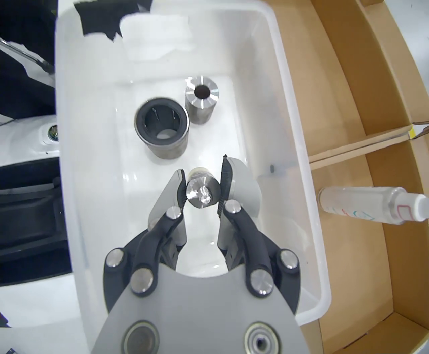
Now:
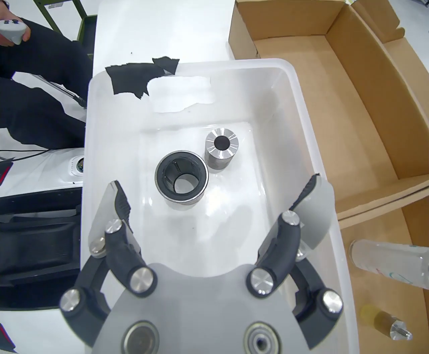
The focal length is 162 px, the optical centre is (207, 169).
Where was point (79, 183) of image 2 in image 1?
[53, 152]
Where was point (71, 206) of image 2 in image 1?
[47, 180]
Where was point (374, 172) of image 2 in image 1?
[345, 128]
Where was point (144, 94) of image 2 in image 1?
[116, 34]
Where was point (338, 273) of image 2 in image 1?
[307, 200]
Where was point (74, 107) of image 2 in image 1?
[38, 73]
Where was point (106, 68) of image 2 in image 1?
[75, 5]
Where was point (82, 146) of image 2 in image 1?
[52, 111]
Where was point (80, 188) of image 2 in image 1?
[56, 158]
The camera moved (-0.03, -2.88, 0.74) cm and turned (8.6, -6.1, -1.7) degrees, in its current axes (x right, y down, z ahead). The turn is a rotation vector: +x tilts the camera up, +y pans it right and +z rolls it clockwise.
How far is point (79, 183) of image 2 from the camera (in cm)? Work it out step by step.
In image 1: (53, 152)
Lens distortion: too large to triangulate
Depth ≈ 43.9 cm
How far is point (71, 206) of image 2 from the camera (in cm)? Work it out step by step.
In image 1: (47, 180)
Lens distortion: too large to triangulate
Depth ≈ 53.7 cm
